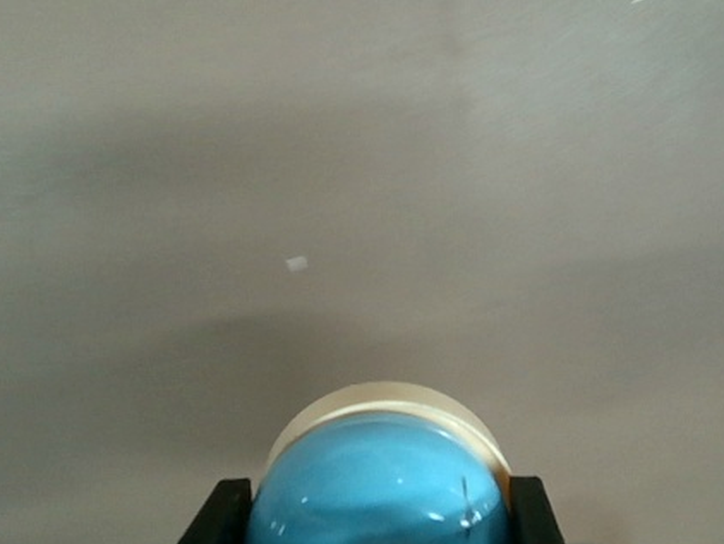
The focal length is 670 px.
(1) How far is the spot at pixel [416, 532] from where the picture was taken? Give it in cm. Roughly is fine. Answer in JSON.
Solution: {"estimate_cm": 13}
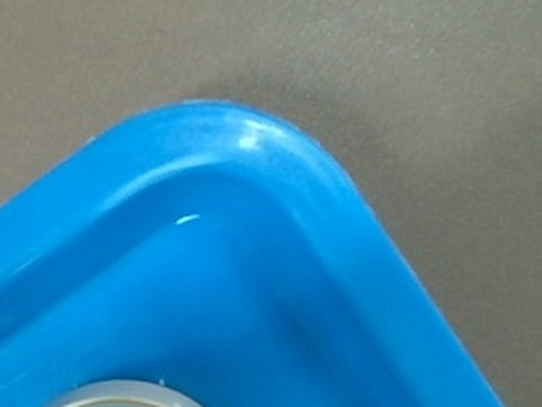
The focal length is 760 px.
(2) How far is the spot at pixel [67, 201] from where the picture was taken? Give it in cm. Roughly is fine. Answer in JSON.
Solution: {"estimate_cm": 15}
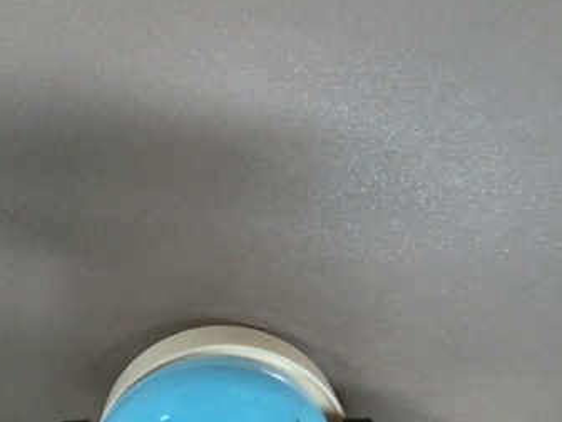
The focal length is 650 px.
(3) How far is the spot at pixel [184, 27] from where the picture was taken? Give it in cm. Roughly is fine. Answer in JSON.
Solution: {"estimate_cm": 16}
